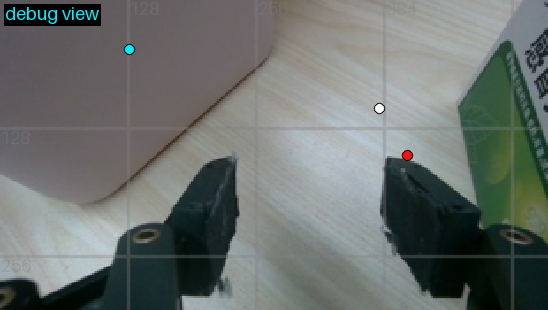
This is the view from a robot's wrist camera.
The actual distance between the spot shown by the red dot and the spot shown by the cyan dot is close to 13 cm.
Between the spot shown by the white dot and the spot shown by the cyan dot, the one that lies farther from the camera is the spot shown by the white dot.
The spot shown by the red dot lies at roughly 15 cm from the camera.
